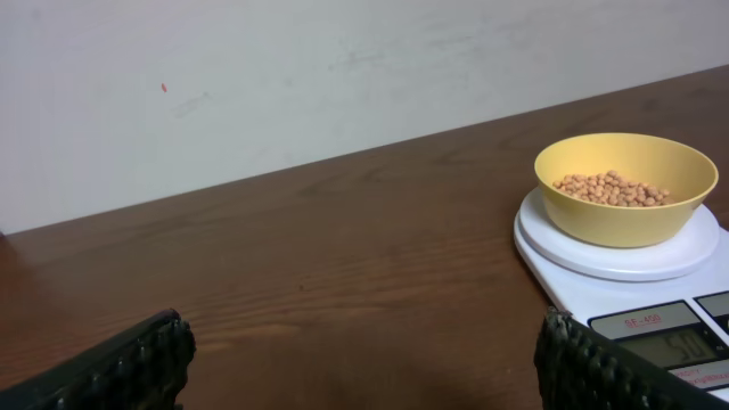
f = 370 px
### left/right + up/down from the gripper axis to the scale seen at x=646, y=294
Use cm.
right: 19.8 centimetres / down: 9.7 centimetres

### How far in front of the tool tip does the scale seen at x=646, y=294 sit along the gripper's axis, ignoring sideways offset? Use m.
approximately 0.134 metres

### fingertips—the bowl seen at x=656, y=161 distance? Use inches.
approximately 12.8 inches

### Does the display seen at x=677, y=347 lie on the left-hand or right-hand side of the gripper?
right

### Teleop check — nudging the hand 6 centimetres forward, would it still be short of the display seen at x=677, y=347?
yep

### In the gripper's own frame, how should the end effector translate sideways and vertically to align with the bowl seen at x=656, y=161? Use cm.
right: 24.0 centimetres / down: 2.8 centimetres

